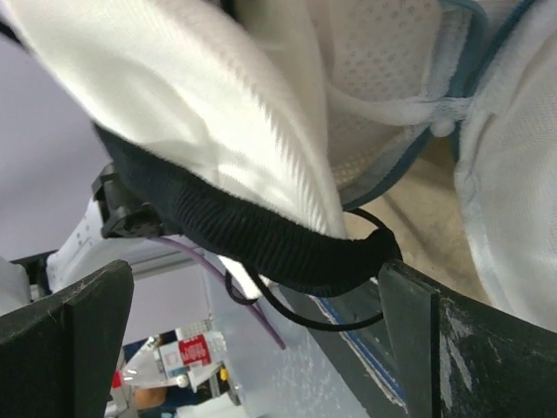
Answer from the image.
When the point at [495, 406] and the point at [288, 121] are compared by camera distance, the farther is the point at [288, 121].
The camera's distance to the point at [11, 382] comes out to 0.074 m.
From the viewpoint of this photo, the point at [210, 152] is 0.128 m away.
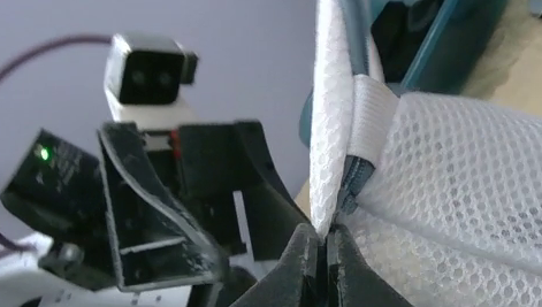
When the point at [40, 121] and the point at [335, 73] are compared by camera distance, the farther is the point at [40, 121].
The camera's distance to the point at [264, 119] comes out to 0.819 m.
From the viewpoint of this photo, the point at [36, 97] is 0.734 m away.
